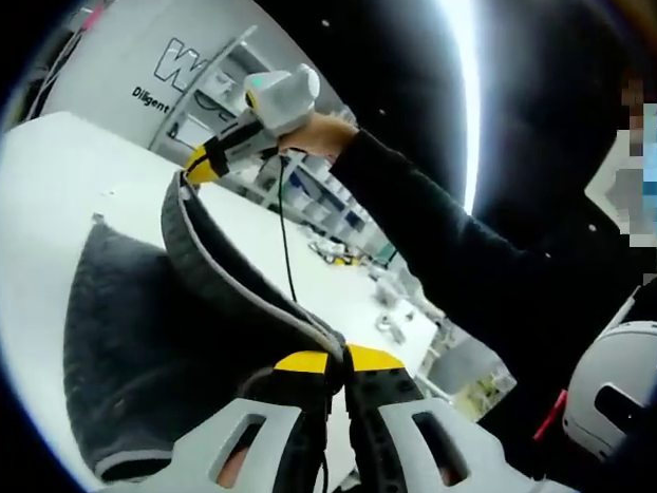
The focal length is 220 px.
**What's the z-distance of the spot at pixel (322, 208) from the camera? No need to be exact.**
365 cm.

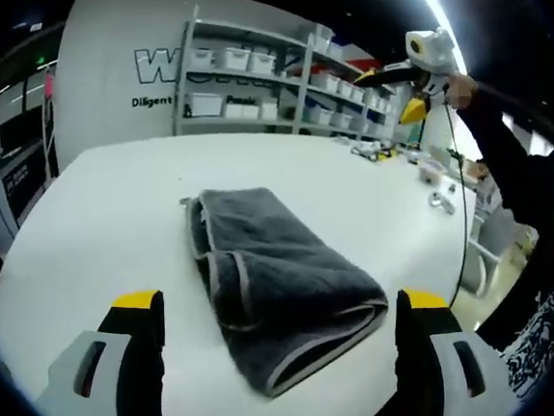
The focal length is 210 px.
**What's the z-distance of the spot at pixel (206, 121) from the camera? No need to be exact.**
206 cm.

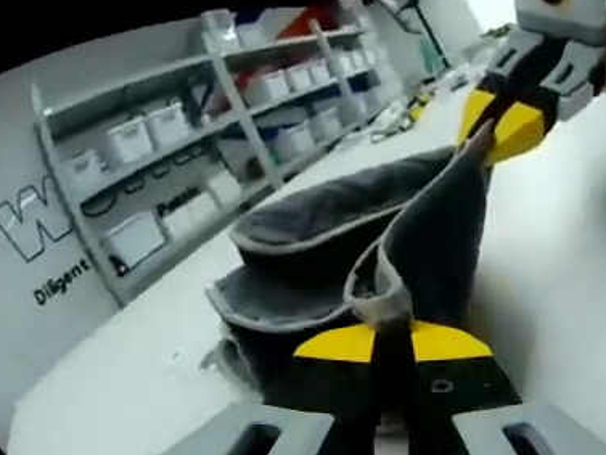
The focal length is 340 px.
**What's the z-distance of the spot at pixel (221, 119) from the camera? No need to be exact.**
252 cm.

